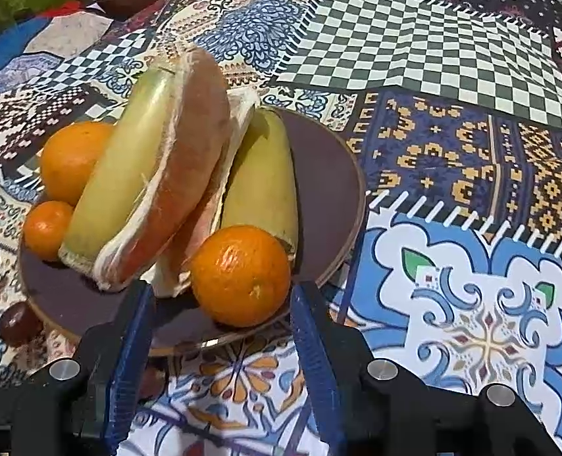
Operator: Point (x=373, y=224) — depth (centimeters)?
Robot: 20.0
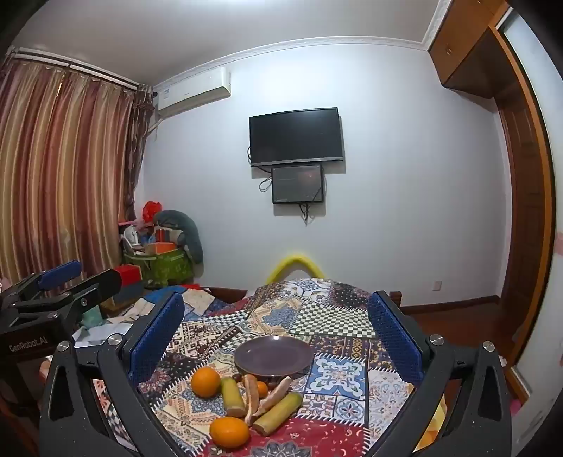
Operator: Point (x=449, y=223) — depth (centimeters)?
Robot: 137.0
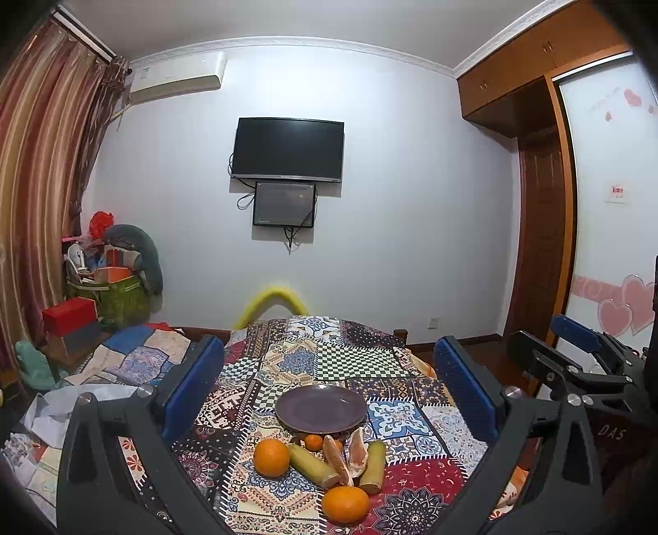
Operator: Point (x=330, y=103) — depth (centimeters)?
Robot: 157.4
